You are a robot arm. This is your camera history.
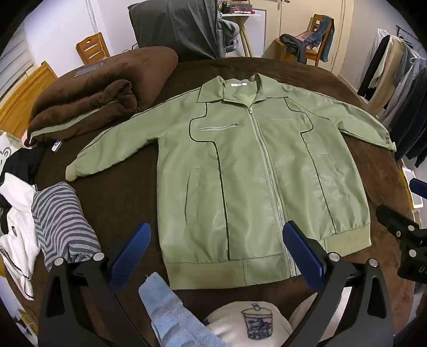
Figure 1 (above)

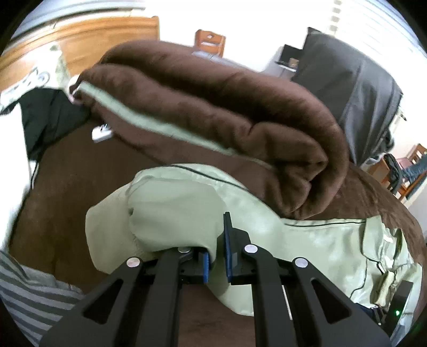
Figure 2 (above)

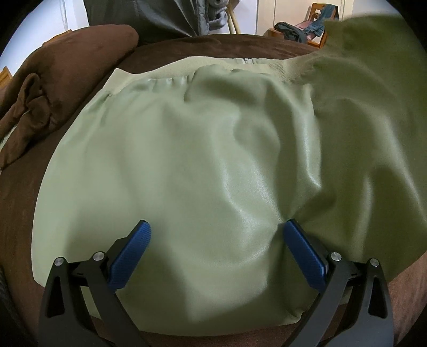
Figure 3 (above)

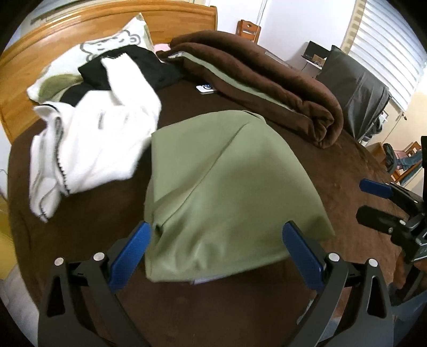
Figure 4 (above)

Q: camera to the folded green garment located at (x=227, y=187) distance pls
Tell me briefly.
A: Roughly 21.5 centimeters.
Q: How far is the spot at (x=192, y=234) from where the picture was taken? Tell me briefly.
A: About 17.5 centimeters.
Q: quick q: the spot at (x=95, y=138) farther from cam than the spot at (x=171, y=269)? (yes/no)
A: yes
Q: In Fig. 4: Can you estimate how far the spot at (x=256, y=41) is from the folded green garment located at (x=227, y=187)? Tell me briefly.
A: Just about 192.0 centimeters.
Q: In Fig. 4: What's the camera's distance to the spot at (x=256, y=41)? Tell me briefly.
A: Depth: 131.7 centimeters.
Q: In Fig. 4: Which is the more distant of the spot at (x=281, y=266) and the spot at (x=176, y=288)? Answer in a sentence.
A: My answer is the spot at (x=281, y=266).
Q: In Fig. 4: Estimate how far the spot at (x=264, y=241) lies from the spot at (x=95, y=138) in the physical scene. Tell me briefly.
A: approx 35.6 centimeters
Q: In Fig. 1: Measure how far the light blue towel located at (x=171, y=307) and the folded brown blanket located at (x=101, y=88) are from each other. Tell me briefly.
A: Roughly 66.9 centimeters in a straight line.
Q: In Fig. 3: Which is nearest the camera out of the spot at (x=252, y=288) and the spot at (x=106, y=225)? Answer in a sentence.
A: The spot at (x=252, y=288) is nearer the lens.
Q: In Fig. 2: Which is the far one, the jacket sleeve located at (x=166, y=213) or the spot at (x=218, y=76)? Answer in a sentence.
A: It's the spot at (x=218, y=76).
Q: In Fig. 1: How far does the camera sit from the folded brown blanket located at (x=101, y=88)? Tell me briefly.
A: Somewhere near 42.6 centimeters.
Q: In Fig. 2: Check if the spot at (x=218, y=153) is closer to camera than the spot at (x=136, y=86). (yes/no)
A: yes
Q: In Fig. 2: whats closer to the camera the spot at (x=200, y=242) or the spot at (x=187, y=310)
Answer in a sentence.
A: The spot at (x=200, y=242) is closer.
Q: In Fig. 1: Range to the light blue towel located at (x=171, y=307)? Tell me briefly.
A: Close to 21.1 centimeters.
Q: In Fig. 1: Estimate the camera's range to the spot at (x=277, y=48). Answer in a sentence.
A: I'd say 123.4 centimeters.
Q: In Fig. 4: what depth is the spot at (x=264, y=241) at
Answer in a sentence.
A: The camera is 17.7 centimeters from the spot at (x=264, y=241).
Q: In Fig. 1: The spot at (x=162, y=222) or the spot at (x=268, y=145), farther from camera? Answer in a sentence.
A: I think the spot at (x=268, y=145).
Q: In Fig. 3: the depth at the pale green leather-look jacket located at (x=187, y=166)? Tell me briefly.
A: About 12.2 centimeters from the camera.
